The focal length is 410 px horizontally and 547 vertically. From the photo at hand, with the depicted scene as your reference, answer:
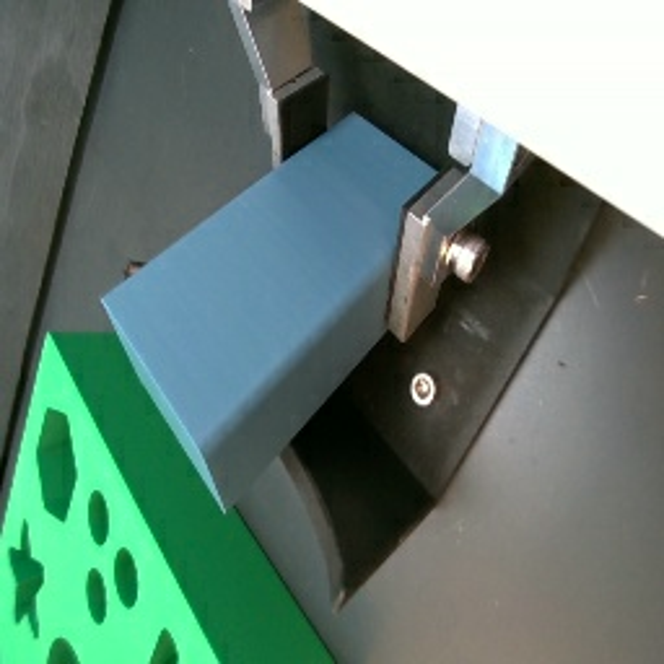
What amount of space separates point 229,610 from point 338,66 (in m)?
0.180

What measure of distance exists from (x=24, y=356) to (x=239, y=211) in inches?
13.80

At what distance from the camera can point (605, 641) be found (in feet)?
0.432

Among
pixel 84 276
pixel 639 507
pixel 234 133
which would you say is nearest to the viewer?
pixel 639 507

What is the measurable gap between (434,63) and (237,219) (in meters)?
0.073

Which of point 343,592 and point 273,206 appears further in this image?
point 273,206

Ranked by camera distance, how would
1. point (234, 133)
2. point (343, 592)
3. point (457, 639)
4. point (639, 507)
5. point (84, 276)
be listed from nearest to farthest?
point (343, 592) < point (639, 507) < point (457, 639) < point (234, 133) < point (84, 276)

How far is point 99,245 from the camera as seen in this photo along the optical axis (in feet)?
1.013

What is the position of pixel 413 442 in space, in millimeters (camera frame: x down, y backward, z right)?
(32, -162, 36)

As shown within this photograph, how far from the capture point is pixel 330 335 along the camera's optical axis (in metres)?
0.116

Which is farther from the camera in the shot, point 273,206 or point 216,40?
point 216,40

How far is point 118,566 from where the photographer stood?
20.6cm

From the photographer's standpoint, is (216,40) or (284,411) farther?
(216,40)

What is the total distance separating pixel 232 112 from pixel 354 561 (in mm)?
195

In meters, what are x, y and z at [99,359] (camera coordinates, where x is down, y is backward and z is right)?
(0.011, -0.253, -0.141)

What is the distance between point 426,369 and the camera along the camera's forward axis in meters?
0.159

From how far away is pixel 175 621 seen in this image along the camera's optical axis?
0.177 m

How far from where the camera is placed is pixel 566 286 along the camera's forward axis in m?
0.138

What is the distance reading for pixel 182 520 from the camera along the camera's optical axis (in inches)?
7.91

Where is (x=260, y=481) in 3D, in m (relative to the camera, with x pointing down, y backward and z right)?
(0.059, -0.217, -0.034)

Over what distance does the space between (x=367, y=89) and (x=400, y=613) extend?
16.1 cm

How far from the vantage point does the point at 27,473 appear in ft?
0.860

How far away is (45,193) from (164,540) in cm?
25.6
